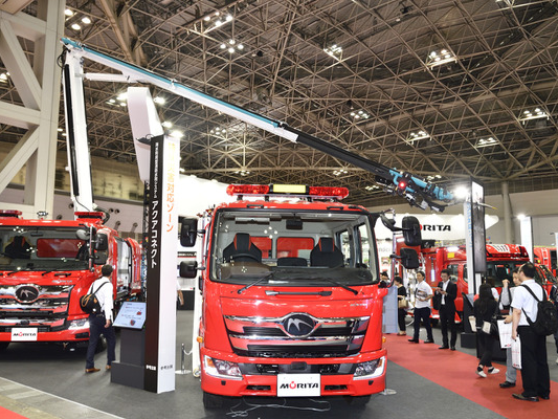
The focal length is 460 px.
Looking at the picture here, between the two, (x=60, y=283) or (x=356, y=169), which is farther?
(x=356, y=169)

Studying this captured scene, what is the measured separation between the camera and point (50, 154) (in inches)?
505

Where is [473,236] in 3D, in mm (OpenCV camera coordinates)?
(3947, 542, 9477)

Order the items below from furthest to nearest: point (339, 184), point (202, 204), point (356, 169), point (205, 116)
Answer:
point (339, 184)
point (356, 169)
point (205, 116)
point (202, 204)

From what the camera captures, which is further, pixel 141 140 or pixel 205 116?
pixel 205 116

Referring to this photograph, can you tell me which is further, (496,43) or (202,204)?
(496,43)

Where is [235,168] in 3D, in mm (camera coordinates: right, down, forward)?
(-3149, -2948, 32798)

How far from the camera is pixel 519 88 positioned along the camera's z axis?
2248 cm

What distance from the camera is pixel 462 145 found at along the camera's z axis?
29.9 metres

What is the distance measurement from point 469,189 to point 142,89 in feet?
22.1

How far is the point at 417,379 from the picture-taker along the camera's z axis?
22.0 feet

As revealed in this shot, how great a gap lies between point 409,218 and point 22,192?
28619mm

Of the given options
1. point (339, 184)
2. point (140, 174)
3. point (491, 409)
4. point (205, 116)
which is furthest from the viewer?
point (339, 184)

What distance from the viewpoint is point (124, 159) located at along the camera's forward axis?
36006 millimetres

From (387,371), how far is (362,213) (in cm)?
332

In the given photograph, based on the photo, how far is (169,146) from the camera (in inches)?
232

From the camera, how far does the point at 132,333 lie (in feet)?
19.4

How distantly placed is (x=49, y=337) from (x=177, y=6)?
1407cm

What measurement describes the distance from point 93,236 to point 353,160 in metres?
5.59

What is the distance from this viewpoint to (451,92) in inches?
884

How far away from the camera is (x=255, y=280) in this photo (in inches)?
177

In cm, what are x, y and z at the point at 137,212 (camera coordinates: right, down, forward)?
(-1056, 20, 3412)

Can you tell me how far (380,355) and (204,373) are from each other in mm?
1686
